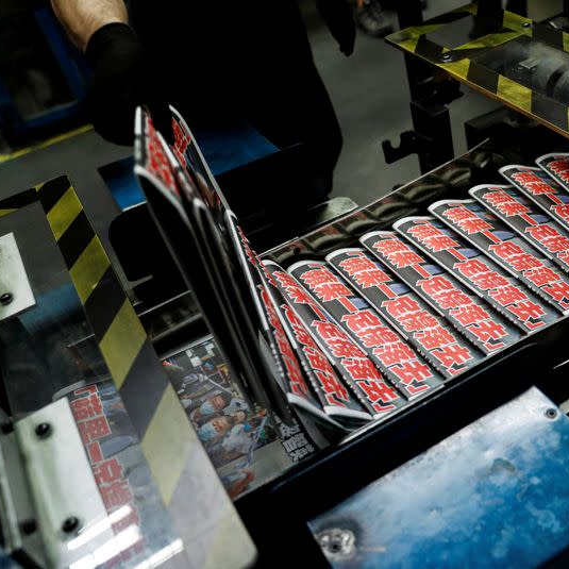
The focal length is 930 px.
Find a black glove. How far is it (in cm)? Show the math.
Location: (122, 85)
Edge pixels: (107, 24), (133, 139)
Apparent span = sqrt((133 - 107)**2 + (139 - 24)**2) = 118 px
True span ~ 17.8 cm
Distance = focal length * true span / apparent span = 930 * 17.8 / 118 = 140.3 cm
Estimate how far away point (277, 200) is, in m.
1.697
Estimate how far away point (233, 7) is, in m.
1.898
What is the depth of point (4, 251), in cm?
123.4
